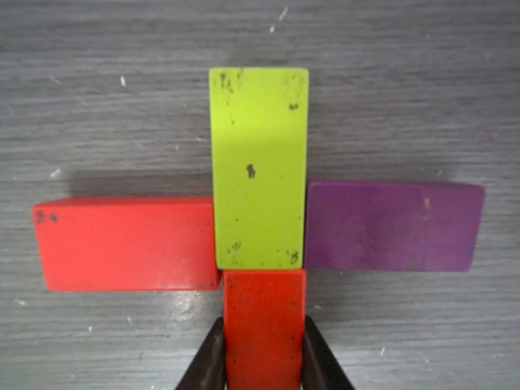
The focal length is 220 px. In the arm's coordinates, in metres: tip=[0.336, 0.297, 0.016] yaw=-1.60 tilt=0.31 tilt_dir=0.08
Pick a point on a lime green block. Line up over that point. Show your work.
Lime green block: pixel (273, 218)
Where the gripper would land: (268, 326)
Gap right in the image ~ 0.003 m
Gap up in the image ~ 0.049 m
Image right, in the arm's axes = (cos(yaw), sin(yaw)) = (cos(-1.60), sin(-1.60)) = (-0.029, -1.000)
Image up, in the arm's axes = (-sin(yaw), cos(yaw)) = (1.000, -0.029)
Move = gap right * image right + gap up * image up = 0.003 * (-0.029, -1.000) + 0.049 * (1.000, -0.029) = (0.049, -0.004) m
Goal = tip + move = (0.336, 0.297) + (0.049, -0.004) = (0.385, 0.293) m
Distance to move = sqrt(0.049**2 + (-0.004)**2) = 0.049 m
Lined up before the move (within 0.02 m)? 0.049 >= 0.02, so no
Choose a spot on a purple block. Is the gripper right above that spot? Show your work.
Purple block: pixel (399, 226)
Where the gripper would land: (268, 326)
Gap right in the image ~ 0.044 m
Gap up in the image ~ 0.046 m
Image right, in the arm's axes = (cos(yaw), sin(yaw)) = (cos(-1.60), sin(-1.60)) = (-0.029, -1.000)
Image up, in the arm's axes = (-sin(yaw), cos(yaw)) = (1.000, -0.029)
Move = gap right * image right + gap up * image up = 0.044 * (-0.029, -1.000) + 0.046 * (1.000, -0.029) = (0.045, -0.045) m
Goal = tip + move = (0.336, 0.297) + (0.045, -0.045) = (0.381, 0.252) m
Distance to move = sqrt(0.045**2 + (-0.045)**2) = 0.064 m
Lined up (within 0.02 m)? 0.064 >= 0.02, so no
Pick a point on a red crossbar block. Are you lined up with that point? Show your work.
Red crossbar block: pixel (112, 244)
Where the gripper would land: (268, 326)
Gap right in the image ~ -0.052 m
Gap up in the image ~ 0.039 m
Image right, in the arm's axes = (cos(yaw), sin(yaw)) = (cos(-1.60), sin(-1.60)) = (-0.029, -1.000)
Image up, in the arm's axes = (-sin(yaw), cos(yaw)) = (1.000, -0.029)
Move = gap right * image right + gap up * image up = -0.052 * (-0.029, -1.000) + 0.039 * (1.000, -0.029) = (0.041, 0.051) m
Goal = tip + move = (0.336, 0.297) + (0.041, 0.051) = (0.377, 0.348) m
Distance to move = sqrt(0.041**2 + 0.051**2) = 0.065 m
Lined up (within 0.02 m)? 0.065 >= 0.02, so no
